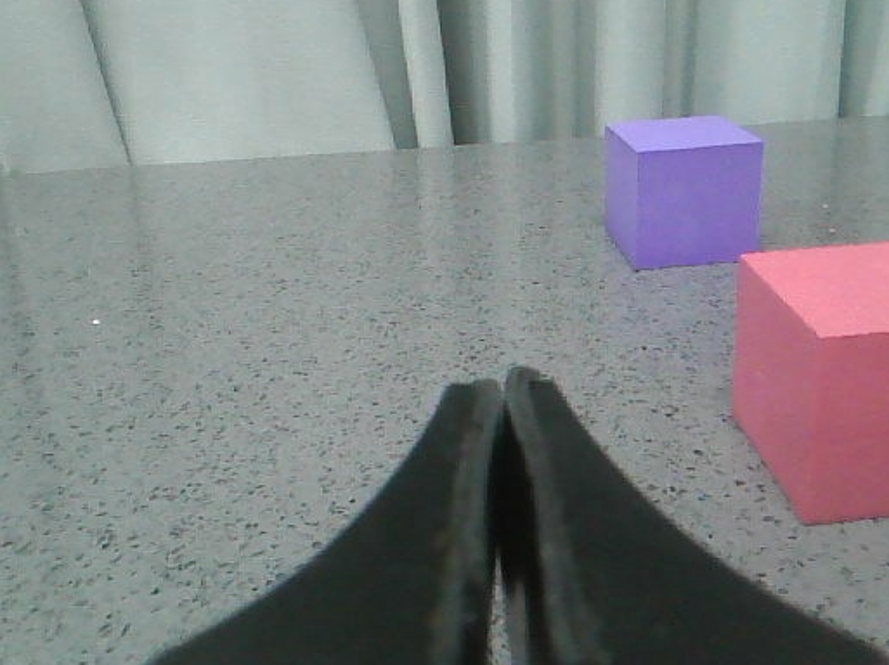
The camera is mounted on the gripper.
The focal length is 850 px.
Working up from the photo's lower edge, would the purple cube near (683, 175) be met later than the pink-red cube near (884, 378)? yes
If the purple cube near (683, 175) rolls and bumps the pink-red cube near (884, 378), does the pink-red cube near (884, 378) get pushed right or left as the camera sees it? right
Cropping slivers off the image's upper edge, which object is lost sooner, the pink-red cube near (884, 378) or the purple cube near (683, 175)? the purple cube
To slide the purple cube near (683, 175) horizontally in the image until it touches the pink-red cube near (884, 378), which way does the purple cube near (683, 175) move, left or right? right
